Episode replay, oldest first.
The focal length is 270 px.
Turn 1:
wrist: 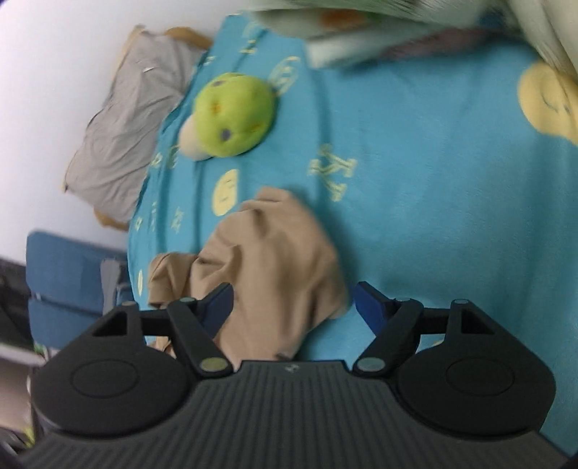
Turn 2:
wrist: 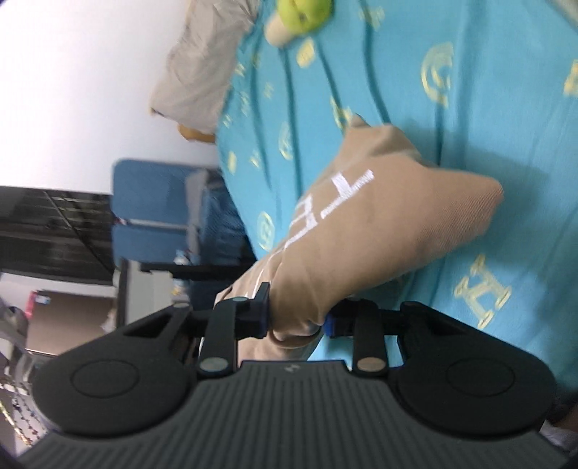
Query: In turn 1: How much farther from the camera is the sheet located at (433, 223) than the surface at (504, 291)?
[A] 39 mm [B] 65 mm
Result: A
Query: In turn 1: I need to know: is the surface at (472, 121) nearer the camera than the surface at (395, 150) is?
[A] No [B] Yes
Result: B
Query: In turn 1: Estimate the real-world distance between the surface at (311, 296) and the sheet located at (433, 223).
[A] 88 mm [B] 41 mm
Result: A
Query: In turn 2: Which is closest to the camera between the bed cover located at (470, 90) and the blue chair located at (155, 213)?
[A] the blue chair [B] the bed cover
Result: B
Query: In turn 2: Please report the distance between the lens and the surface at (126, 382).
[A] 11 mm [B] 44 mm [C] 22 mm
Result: B
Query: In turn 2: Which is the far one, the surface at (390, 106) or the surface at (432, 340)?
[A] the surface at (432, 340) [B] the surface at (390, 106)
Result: B
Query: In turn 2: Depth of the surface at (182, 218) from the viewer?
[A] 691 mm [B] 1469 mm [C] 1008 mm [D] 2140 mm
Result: B
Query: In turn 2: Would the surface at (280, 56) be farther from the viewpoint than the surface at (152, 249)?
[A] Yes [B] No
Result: B
